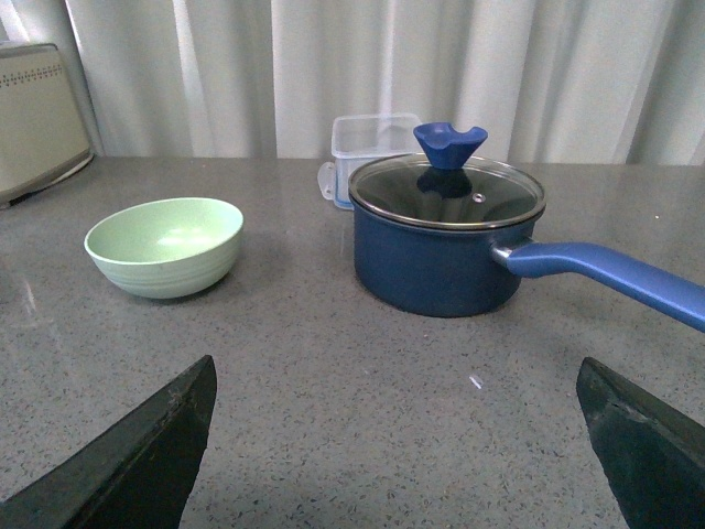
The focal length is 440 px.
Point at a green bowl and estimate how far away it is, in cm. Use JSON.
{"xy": [162, 248], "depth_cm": 42.9}
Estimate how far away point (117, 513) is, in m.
0.065
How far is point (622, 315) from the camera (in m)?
0.364
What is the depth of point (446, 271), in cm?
33.3
